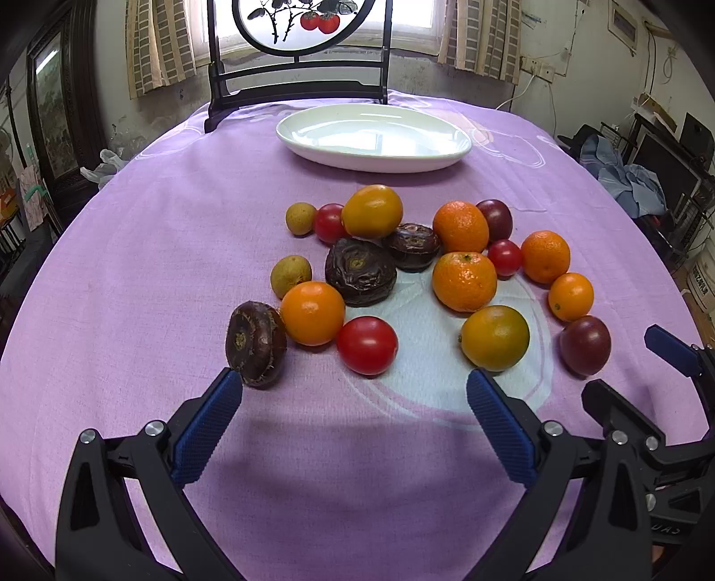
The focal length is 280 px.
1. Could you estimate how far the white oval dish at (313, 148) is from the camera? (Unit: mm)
The camera is 241 mm from the white oval dish at (313, 148).
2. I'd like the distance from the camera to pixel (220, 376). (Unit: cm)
Pixel (220, 376) sits about 9.8 cm away.
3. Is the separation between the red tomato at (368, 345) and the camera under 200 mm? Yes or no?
Yes.
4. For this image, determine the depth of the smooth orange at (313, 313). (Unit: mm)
I'd estimate 134 mm.
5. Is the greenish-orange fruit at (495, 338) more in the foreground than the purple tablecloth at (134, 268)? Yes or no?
Yes.
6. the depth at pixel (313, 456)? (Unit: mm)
It's 116 mm away.
